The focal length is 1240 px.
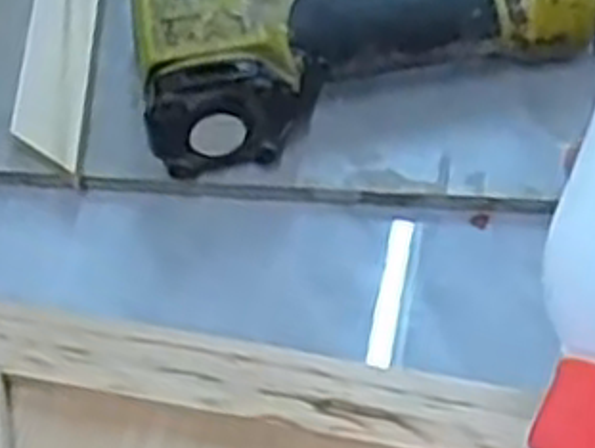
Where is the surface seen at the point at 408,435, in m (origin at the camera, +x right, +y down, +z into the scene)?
(0.034, 0.064, 0.379)

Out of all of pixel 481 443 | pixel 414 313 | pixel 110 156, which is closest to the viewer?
pixel 481 443

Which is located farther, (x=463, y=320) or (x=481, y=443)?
(x=463, y=320)

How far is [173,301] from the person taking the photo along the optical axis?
441mm

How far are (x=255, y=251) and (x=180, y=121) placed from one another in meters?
0.057

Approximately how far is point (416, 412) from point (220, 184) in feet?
0.408

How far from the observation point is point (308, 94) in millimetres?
455

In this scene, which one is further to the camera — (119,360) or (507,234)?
(507,234)

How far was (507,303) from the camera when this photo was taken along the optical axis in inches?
17.05

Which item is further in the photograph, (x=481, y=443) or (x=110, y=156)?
(x=110, y=156)

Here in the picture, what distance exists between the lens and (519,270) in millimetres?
442

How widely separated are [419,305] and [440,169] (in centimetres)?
5.9

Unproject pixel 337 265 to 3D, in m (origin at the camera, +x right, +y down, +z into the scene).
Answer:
(0.014, 0.015, 0.442)

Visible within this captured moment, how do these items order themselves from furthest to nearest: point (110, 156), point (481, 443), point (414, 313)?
point (110, 156) → point (414, 313) → point (481, 443)

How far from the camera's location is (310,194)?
458mm

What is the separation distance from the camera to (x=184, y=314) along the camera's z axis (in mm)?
437

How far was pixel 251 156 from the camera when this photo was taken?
0.454 metres

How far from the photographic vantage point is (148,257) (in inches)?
17.78

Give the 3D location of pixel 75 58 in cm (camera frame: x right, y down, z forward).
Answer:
(-8.8, -6.6, 48.9)

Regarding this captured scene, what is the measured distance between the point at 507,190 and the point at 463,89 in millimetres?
50

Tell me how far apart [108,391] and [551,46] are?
208mm

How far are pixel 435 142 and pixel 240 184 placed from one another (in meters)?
0.075

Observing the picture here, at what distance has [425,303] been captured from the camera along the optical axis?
426 mm
